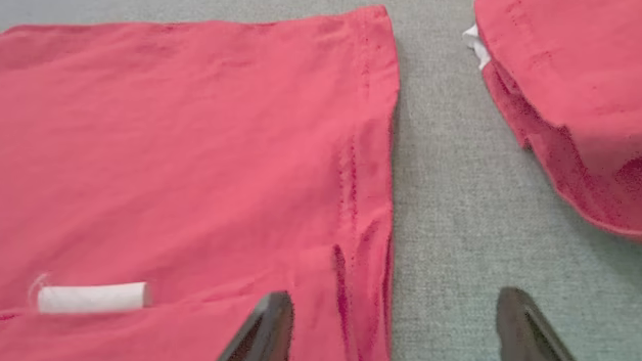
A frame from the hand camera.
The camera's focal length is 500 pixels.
- Camera distance of the point at (305, 177)?
(a) 16.5 cm
(b) 31.2 cm
(c) 4.6 cm
(d) 8.7 cm
- a
- What is the distance between the camera and the point at (508, 247)?
(a) 14.3 cm
(b) 6.2 cm
(c) 9.5 cm
- a
- Camera distance of the point at (426, 279)?
(a) 7.1 cm
(b) 13.9 cm
(c) 3.7 cm
- b
- For this image, is the point at (539, 166) less than 9 cm away from the camera?
(a) Yes
(b) No
- b
- How much further away from here is the point at (348, 209) than the point at (466, 326)?
(a) 2.7 cm
(b) 5.8 cm
- a
